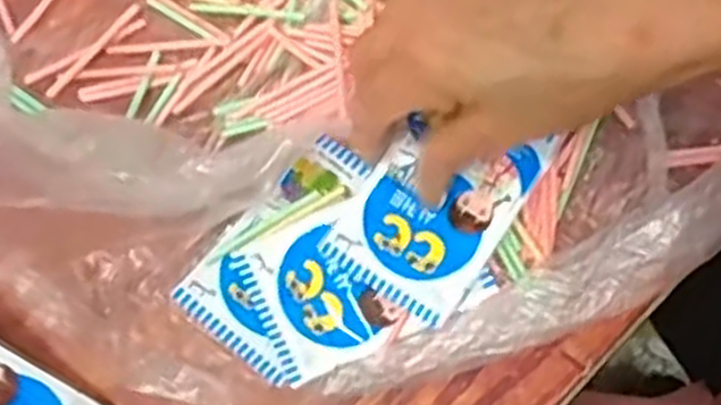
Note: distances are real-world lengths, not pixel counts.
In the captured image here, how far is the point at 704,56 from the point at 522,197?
0.115 metres

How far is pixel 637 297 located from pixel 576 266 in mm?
29

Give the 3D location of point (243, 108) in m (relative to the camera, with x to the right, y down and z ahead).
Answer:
(-0.054, -0.044, 0.435)

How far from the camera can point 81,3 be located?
46.3 centimetres

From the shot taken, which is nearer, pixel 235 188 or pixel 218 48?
pixel 235 188

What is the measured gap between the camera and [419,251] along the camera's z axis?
410 mm

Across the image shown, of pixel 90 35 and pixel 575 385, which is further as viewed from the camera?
pixel 90 35

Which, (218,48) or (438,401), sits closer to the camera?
(438,401)

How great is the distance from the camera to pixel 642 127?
412 millimetres

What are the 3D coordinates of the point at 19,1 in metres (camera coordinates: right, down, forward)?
(-0.166, -0.098, 0.467)

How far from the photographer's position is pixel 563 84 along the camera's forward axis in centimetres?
32.5

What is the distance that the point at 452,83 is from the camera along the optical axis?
0.334m

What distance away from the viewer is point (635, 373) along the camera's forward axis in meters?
0.982

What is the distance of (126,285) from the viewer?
0.427 metres

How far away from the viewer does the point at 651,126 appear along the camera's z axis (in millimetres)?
410

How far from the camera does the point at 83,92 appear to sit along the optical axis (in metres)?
0.449

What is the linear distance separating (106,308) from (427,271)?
0.148 metres

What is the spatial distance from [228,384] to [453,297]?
109 millimetres

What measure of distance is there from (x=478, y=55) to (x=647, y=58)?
61 mm

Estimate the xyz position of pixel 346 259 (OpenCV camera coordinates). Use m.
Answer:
(-0.006, 0.026, 0.414)

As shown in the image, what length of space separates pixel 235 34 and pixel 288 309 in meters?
0.135
